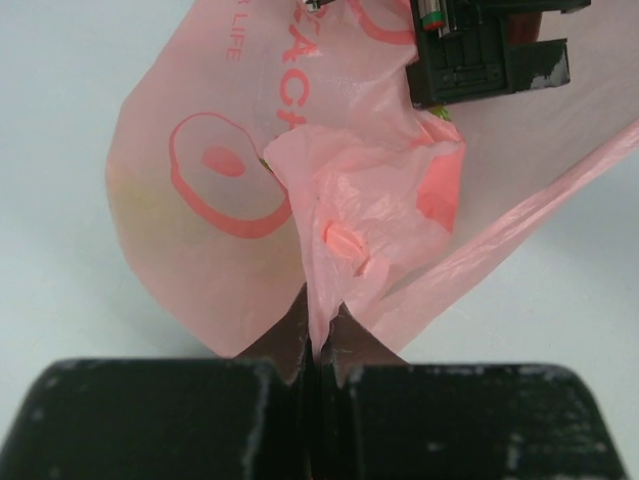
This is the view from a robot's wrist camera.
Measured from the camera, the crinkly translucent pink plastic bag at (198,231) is 31.5 cm away.
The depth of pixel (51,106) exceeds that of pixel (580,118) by 5.6 cm.
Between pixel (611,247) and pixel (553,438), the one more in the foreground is pixel (553,438).
